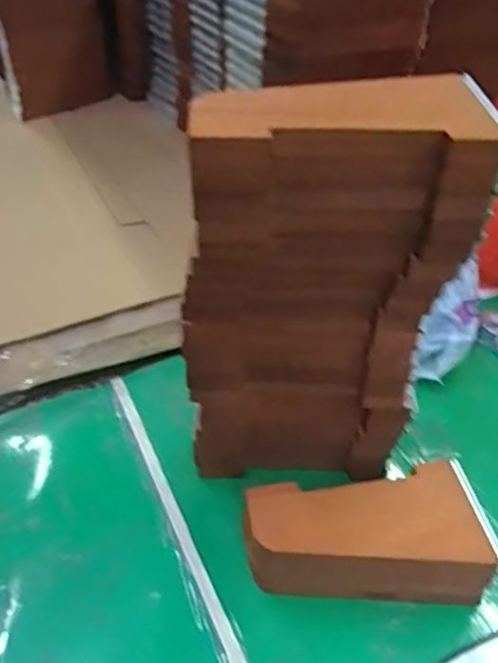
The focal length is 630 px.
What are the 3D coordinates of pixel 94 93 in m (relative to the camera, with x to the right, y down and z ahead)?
(-0.275, -0.425, 1.116)

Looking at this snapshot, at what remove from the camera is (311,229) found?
332 mm

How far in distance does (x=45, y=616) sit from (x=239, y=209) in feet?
0.991

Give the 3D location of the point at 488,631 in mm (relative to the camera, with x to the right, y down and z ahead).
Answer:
(160, 200, 418)

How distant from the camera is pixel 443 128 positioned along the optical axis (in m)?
0.293

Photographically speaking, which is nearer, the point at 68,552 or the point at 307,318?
the point at 307,318

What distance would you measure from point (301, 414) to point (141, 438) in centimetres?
15.7

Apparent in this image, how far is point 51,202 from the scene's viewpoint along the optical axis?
4.284ft

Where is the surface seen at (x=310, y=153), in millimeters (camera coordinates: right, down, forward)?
(29, -84, 293)

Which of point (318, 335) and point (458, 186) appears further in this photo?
point (318, 335)

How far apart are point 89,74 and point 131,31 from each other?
0.346 ft

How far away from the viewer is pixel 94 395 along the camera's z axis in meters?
0.573

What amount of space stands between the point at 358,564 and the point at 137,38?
3.132ft

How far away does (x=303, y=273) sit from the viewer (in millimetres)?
362

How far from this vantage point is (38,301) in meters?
1.469

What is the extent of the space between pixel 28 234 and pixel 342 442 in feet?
3.526

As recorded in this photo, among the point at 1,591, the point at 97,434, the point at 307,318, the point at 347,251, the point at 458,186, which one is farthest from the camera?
the point at 97,434

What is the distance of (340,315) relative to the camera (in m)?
0.394

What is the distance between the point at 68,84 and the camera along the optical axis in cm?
106.8

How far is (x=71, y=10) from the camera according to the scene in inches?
37.49

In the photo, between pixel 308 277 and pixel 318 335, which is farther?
pixel 318 335

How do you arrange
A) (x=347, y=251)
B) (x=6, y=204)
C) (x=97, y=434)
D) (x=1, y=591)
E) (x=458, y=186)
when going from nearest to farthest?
1. (x=458, y=186)
2. (x=347, y=251)
3. (x=1, y=591)
4. (x=97, y=434)
5. (x=6, y=204)

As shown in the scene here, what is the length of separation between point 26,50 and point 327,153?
2.786ft
